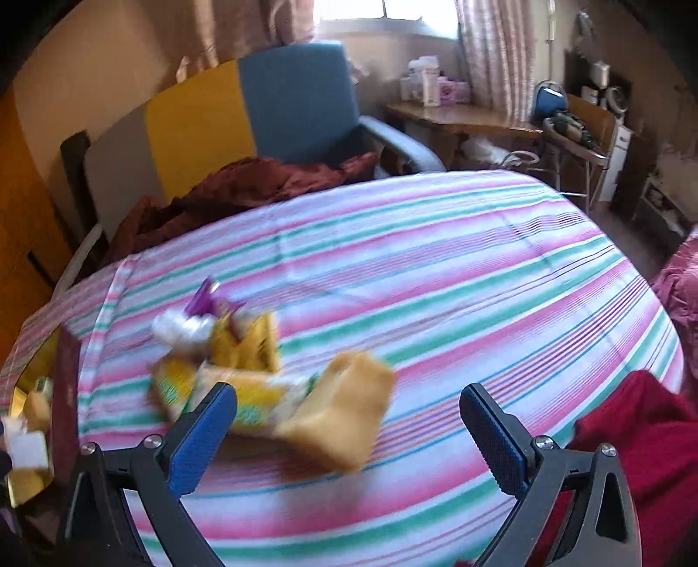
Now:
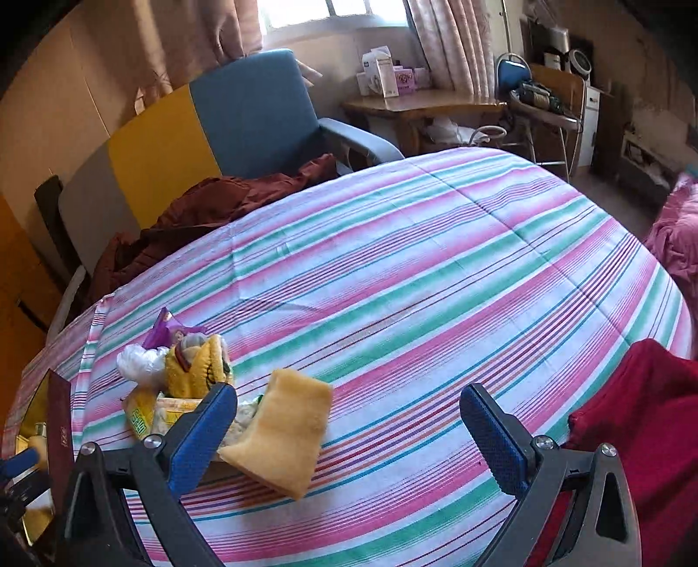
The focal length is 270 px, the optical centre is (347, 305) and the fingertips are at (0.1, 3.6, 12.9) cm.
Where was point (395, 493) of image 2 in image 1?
[437, 471]
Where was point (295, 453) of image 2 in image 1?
[360, 428]
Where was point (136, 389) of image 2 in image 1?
[169, 356]
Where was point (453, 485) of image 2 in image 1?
[483, 467]
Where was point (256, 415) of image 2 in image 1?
[314, 392]
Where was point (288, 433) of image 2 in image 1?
[355, 409]
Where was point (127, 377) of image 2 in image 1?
[161, 341]
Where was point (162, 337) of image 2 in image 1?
[205, 307]
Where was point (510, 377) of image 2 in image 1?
[531, 382]
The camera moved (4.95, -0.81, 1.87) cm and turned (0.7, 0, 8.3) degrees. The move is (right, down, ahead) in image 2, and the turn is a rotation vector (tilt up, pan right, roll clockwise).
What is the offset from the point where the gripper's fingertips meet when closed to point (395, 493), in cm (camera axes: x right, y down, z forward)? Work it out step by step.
Match in image 1: (437, 471)
Lens distortion: too large to triangulate
Estimated depth ≈ 14.1 cm
Right of the camera ≈ 3.1 cm
Down from the camera ≈ 12.1 cm
From the fingertips = (right, down, depth) - fingertips = (3.1, 12.1, 14.1) - (0.1, 3.6, 12.9) = (3.0, 8.5, 1.2) cm
If I closed now, would that point be between the fingertips? no
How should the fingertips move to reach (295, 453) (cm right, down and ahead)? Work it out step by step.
Match in image 1: (360, 428)
Lens distortion: too large to triangulate
Estimated depth ≈ 13.4 cm
Right of the camera ≈ -2.9 cm
Down from the camera ≈ 8.4 cm
From the fingertips = (right, down, depth) - fingertips = (-2.9, 8.4, 13.4) - (0.1, 3.6, 12.9) = (-3.0, 4.8, 0.5) cm
If I closed now, would that point be between the fingertips? no
